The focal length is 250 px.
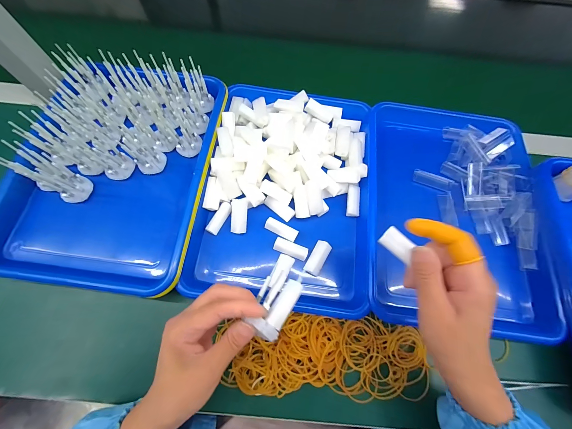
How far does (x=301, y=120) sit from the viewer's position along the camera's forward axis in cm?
37.8

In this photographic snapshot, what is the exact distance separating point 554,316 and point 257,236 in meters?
0.393

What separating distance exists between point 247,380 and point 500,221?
403mm

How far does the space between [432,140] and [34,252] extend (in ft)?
2.021

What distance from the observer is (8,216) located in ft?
1.034

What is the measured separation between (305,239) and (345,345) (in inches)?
5.44

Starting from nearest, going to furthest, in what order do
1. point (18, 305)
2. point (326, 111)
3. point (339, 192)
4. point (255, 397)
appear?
point (255, 397) < point (339, 192) < point (326, 111) < point (18, 305)

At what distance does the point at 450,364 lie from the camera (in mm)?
199

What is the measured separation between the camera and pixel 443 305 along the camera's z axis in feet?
0.653

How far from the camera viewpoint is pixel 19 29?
0.333 m

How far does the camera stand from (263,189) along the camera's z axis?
1.115ft

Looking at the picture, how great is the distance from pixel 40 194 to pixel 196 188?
0.717 feet

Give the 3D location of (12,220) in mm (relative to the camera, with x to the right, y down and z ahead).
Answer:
(-353, 8, 318)

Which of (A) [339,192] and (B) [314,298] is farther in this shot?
(A) [339,192]

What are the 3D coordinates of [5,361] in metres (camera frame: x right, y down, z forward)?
(-0.711, 0.373, 0.625)

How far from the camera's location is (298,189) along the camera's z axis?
0.337 metres

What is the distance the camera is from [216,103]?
1.231 feet

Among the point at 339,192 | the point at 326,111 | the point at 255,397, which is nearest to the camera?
the point at 255,397

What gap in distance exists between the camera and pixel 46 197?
33.7cm

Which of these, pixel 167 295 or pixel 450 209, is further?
pixel 450 209

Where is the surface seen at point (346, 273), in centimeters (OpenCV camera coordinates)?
(8.1, 8.0, 33.2)

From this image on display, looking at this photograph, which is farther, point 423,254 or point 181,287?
point 181,287

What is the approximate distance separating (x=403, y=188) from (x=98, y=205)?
0.446 meters
